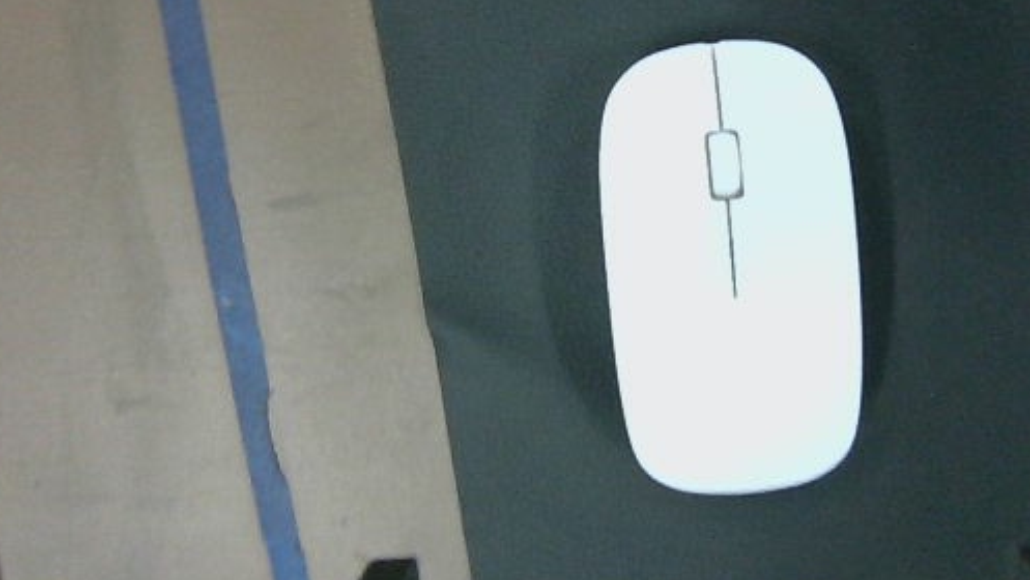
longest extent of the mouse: 4.4 in
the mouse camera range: 8.5 in
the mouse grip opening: 2.3 in
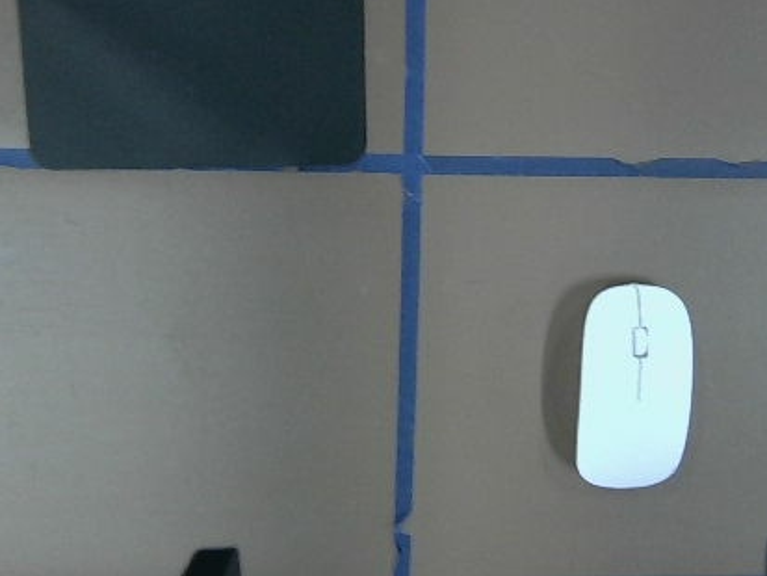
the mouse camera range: 17.3 in
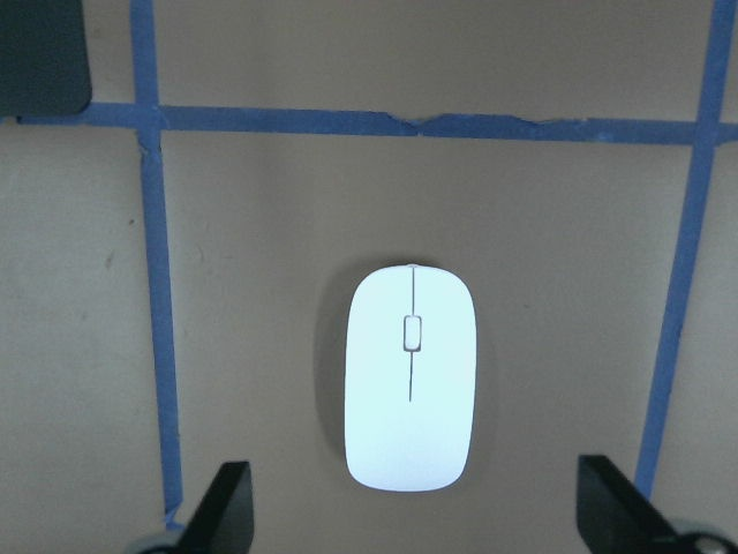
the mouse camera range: 9.1 in
